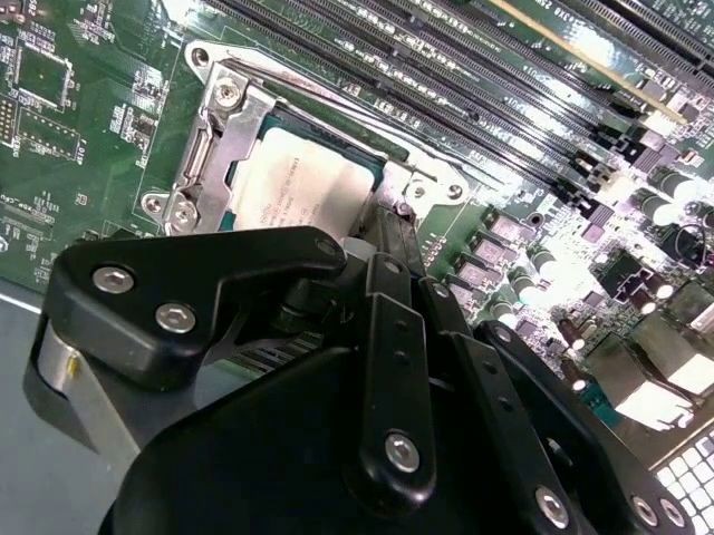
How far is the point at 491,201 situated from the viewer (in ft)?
0.515

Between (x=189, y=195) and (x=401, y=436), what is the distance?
0.123 meters

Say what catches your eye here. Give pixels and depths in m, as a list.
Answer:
- cpu (298, 193): 0.150 m

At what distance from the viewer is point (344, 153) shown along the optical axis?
0.145 m

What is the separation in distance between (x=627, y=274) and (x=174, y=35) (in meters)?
0.173

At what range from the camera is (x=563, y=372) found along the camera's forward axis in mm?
189

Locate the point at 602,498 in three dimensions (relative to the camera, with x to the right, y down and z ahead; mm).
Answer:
(46, 43, 80)

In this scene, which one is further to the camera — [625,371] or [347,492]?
[625,371]

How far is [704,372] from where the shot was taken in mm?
154

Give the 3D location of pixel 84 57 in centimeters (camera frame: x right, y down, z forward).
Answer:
(-8.7, -6.7, 14.0)

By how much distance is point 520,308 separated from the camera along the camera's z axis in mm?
177

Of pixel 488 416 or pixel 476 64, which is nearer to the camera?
pixel 488 416

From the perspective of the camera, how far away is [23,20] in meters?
0.136

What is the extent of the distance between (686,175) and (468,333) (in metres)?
0.106

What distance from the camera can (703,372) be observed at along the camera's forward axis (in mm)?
154

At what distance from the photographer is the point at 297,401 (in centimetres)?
7.1

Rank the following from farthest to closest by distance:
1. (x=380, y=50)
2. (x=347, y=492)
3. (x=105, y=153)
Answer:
(x=105, y=153)
(x=380, y=50)
(x=347, y=492)

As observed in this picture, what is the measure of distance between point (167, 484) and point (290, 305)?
58 mm
